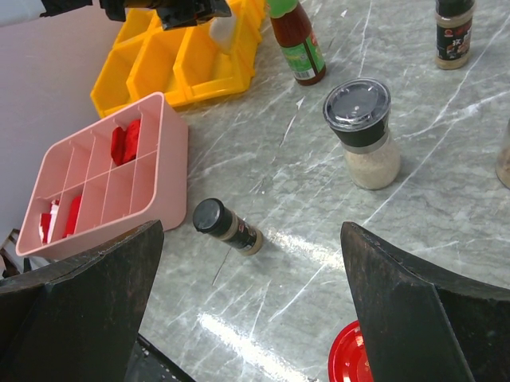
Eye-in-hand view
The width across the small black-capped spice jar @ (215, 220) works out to 34 mm.
